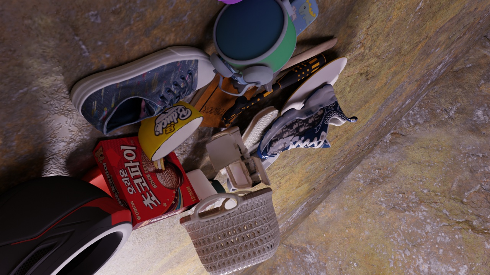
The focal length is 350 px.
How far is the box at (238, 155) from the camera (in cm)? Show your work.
Edge pixels: (216, 134), (252, 187)
True span across the line of sight: about 14.1 cm
Apparent span = sqrt((252 - 216)^2 + (187 - 134)^2) = 64 px
Depth = focal length * true span / apparent span = 350 * 14.1 / 64 = 77.1 cm
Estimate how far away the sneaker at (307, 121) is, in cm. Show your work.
Edge pixels: (261, 159), (339, 104)
True span across the line of sight: about 24.1 cm
Apparent span = sqrt((339 - 261)^2 + (159 - 104)^2) = 95 px
Depth = focal length * true span / apparent span = 350 * 24.1 / 95 = 88.8 cm
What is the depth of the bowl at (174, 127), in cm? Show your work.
Edge pixels: (141, 148), (195, 108)
True span across the line of sight: about 11.6 cm
Apparent span = sqrt((195 - 141)^2 + (148 - 108)^2) = 67 px
Depth = focal length * true span / apparent span = 350 * 11.6 / 67 = 60.6 cm
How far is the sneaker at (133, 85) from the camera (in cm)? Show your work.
Edge pixels: (78, 111), (210, 61)
True span across the line of sight: about 21.3 cm
Apparent span = sqrt((210 - 78)^2 + (111 - 61)^2) = 141 px
Depth = focal length * true span / apparent span = 350 * 21.3 / 141 = 52.9 cm
